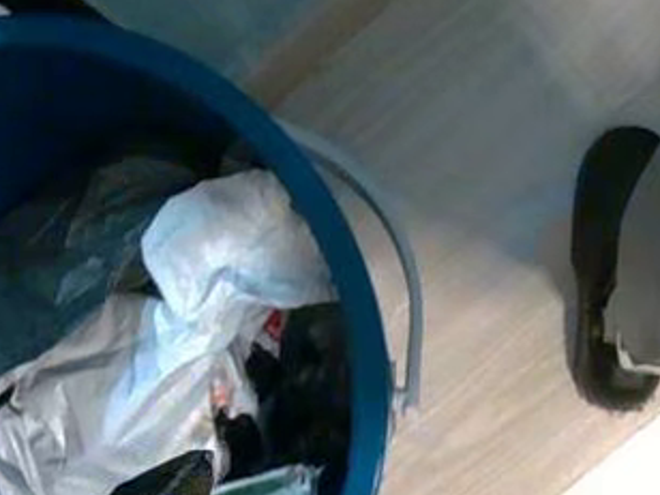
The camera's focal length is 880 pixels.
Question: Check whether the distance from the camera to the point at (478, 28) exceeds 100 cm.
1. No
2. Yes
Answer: 1

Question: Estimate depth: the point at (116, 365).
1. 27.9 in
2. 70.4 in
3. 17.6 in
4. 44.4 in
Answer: 3

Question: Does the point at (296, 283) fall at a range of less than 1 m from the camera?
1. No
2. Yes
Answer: 2

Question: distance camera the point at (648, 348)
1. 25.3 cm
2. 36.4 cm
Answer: 2

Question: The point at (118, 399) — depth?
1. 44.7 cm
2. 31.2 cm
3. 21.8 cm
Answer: 1

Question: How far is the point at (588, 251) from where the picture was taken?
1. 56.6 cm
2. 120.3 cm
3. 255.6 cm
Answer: 1

